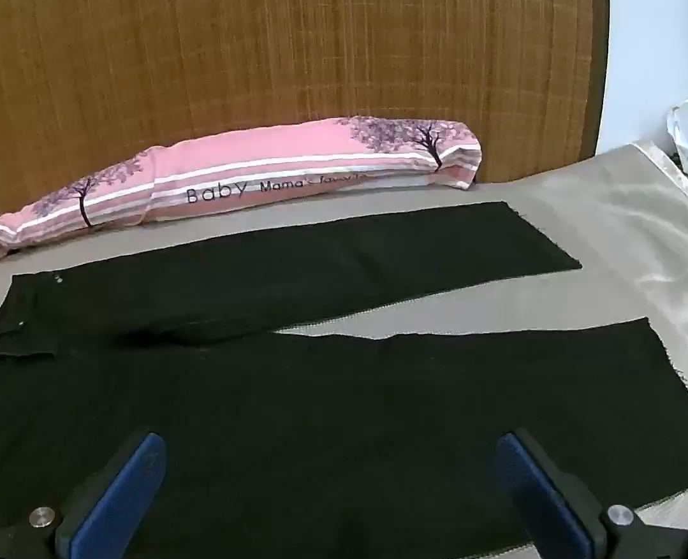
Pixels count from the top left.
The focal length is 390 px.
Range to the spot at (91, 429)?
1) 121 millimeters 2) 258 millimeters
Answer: 2)
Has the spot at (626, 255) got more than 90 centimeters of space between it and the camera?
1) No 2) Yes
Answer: 1)
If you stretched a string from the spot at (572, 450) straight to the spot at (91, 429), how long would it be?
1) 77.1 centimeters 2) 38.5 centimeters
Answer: 2)
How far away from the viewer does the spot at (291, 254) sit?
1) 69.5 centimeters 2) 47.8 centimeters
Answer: 2)
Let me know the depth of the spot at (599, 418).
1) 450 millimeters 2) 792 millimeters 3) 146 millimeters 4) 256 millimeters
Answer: 4)
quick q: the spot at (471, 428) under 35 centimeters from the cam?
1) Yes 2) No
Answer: 1)
